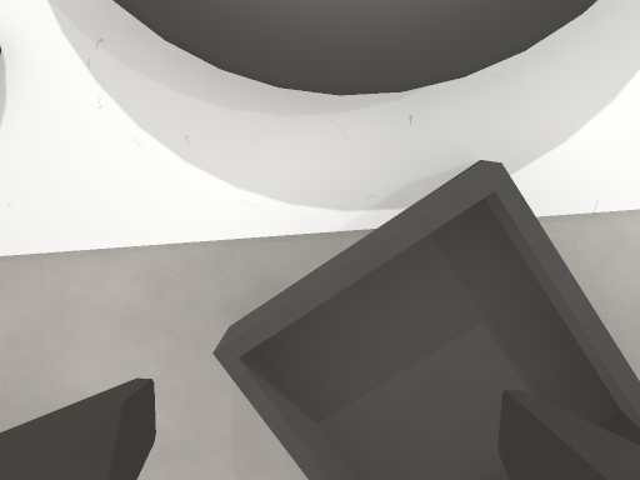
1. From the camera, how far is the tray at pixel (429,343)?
20.6 centimeters
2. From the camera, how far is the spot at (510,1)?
17.0 centimeters
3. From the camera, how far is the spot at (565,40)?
18.6 centimeters
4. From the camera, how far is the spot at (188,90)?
19.5 centimeters
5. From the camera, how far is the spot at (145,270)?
21.1 centimeters
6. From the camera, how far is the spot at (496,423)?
21.1 centimeters
